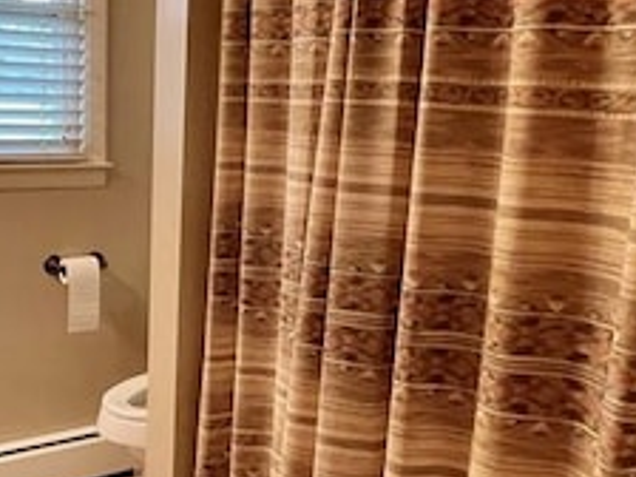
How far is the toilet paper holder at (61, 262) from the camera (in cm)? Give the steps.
Edge pixels: (41, 268), (108, 263)
True size ≈ 21.5 cm
Apparent size = sqrt((108 - 41)^2 + (268 - 263)^2) = 67 px
Focal length ≈ 810 px
Distance = focal length * true size / apparent size = 810 * 21.5 / 67 = 259.9 cm
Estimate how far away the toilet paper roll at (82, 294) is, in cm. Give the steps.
Edge pixels: (82, 254), (82, 333)
True size ≈ 25.3 cm
Apparent size = 333 - 254 = 79 px
Distance = focal length * true size / apparent size = 810 * 25.3 / 79 = 259.4 cm
